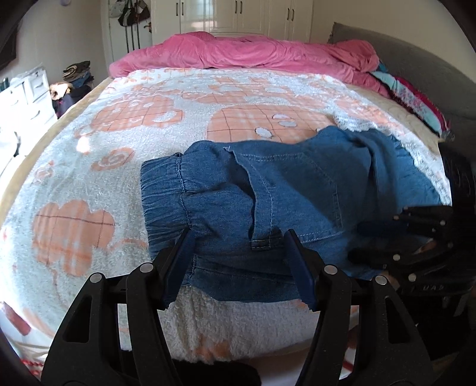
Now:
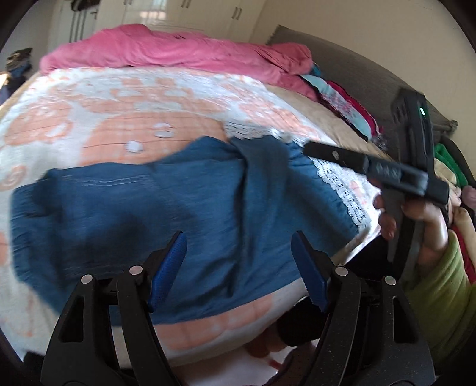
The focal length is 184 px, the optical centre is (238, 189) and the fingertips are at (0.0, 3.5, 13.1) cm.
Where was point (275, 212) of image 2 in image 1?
[397, 195]
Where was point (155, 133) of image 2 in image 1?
[279, 122]
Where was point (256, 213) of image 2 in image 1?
[385, 195]
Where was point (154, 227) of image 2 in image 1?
[318, 201]
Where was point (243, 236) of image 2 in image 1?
[379, 215]
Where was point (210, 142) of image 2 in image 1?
[335, 132]
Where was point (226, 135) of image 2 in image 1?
[339, 127]
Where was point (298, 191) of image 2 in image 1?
[406, 178]
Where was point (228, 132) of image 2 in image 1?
[341, 125]
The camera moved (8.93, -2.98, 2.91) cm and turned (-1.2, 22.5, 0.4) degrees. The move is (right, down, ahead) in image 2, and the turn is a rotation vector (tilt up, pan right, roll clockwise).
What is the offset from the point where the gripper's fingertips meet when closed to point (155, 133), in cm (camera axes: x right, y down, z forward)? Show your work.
In image 1: (279, 122)
Lens distortion: too large to triangulate
Depth by eye ≈ 27.6 cm
Right of the camera ≈ -14.0 cm
Down from the camera ≈ -9.4 cm
Offset = (right, down, depth) − fingertips = (-14.0, -9.4, 27.6) − (0.0, 3.5, 13.1) = (-14.0, -12.9, 14.5) cm
Is that point where the fingertips would close? no
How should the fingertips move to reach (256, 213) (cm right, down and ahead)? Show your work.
In image 1: (385, 195)
Lens distortion: too large to triangulate
Depth by eye ≈ 21.6 cm
Right of the camera = (x − centre x) × depth ÷ focal length = (256 − 238) × 21.6 ÷ 184 = 2.1 cm
Down from the camera = (y − centre y) × depth ÷ focal length = (213 − 189) × 21.6 ÷ 184 = 2.8 cm
Offset = (right, down, depth) − fingertips = (2.1, 2.8, 21.6) − (0.0, 3.5, 13.1) = (2.1, -0.7, 8.5) cm
Is that point where the fingertips would close? no
